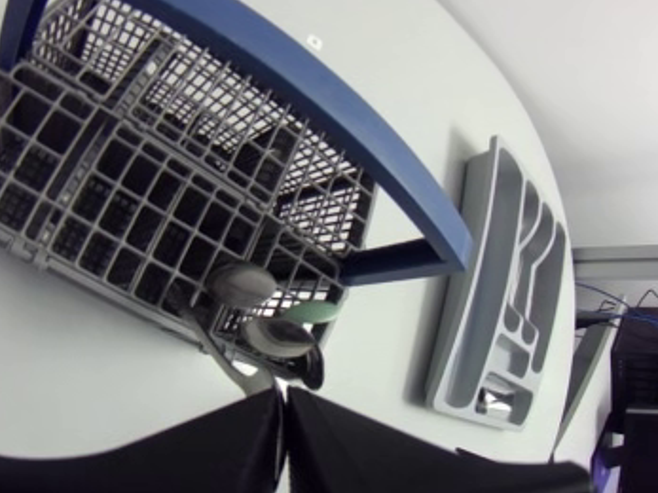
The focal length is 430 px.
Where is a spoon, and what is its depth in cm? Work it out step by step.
Location: (241, 285)
Opposite edges: (207, 286), (277, 286)
Apparent span = 277 - 207 = 70 px
Actual span ≈ 3.6 cm
Depth = focal length * actual span / apparent span = 430 * 3.6 / 70 = 22.1 cm
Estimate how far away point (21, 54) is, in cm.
13.5
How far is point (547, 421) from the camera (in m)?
0.72
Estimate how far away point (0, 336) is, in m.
0.24
